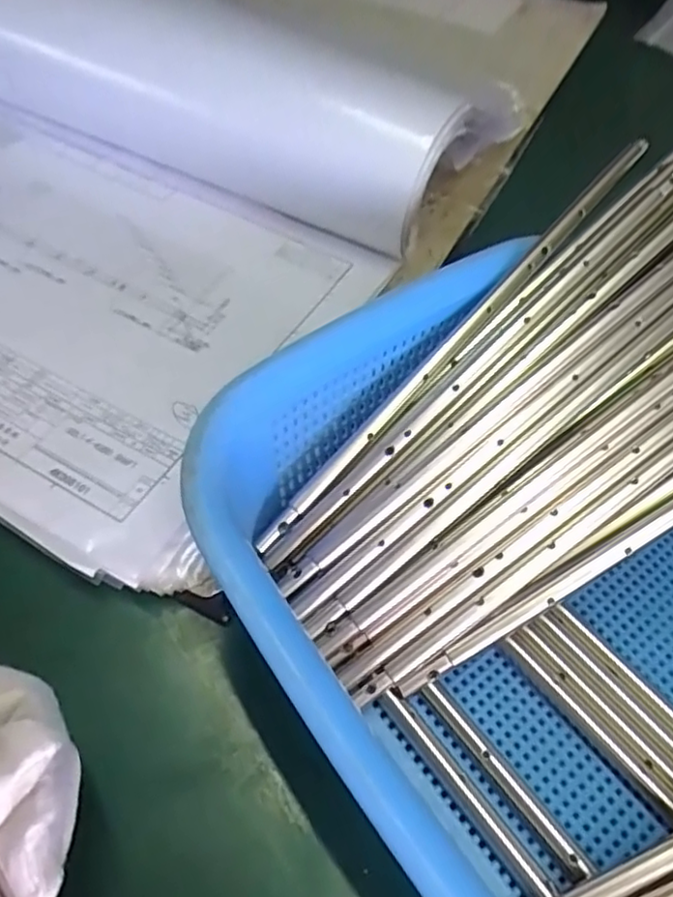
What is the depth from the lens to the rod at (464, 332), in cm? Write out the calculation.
Edges: (648, 141), (263, 551)
Actual size across the view ≈ 21.3 cm
Size in the image = √((648 − 263)² + (551 − 141)²) = 562 px
Focal length ≈ 650 px
Distance = focal length × actual size / size in the image = 650 × 21.3 / 562 = 24.6 cm
